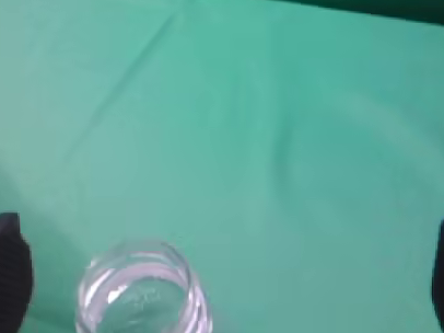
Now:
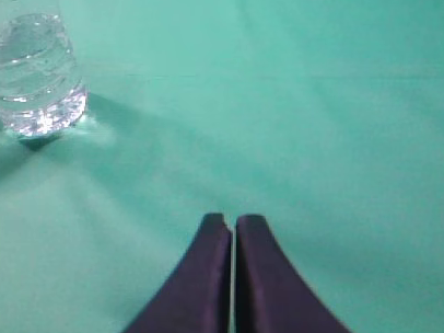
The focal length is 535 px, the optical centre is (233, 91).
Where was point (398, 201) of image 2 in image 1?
out of view
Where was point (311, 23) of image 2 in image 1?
out of view
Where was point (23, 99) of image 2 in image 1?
out of view
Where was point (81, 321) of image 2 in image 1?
out of view
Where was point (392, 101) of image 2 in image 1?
out of view
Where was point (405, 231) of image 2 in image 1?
out of view
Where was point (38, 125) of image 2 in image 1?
out of view
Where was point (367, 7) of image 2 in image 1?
out of view
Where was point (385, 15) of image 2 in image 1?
out of view
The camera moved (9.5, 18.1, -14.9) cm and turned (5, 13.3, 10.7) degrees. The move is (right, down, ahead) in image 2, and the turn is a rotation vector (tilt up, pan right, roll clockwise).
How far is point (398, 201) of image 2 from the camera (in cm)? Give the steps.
Same point in image 1: out of view, so can't triangulate
Depth ≈ 28.1 cm
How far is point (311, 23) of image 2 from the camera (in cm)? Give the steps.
Same point in image 1: out of view, so can't triangulate
Depth ≈ 42.5 cm
